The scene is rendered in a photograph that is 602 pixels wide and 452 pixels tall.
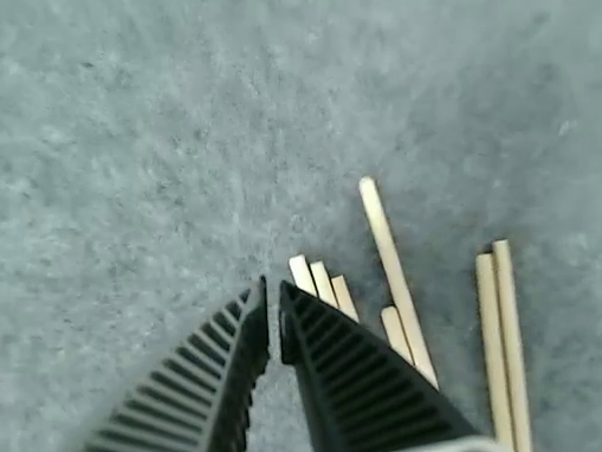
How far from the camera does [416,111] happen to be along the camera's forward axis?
20.2 centimetres

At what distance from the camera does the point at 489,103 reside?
0.207 metres

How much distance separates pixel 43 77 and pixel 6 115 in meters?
0.017

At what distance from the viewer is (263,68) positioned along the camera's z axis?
0.637 ft

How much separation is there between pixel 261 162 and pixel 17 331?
98mm

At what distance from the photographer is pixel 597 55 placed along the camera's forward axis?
215 mm

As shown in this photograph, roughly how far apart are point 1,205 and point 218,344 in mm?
113

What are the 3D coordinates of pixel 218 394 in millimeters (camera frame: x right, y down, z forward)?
(-14, 29, 92)

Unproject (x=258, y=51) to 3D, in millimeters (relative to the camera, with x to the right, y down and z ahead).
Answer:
(-15, -63, 194)

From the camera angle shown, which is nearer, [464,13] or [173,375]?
[173,375]

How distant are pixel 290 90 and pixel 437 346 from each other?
0.109 m

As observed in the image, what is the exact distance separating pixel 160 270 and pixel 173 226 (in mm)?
16

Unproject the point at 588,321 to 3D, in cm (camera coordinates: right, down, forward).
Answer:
(11.2, 3.7, 20.9)

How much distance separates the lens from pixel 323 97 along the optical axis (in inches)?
7.75

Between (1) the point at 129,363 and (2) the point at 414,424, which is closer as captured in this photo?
(2) the point at 414,424

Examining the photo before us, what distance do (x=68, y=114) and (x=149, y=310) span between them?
7.2cm

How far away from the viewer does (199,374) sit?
0.096 metres

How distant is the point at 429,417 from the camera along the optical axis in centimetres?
8.6

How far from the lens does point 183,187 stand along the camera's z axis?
18.8 cm

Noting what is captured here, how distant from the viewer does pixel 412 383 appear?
93 mm

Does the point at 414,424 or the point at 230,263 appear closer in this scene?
the point at 414,424
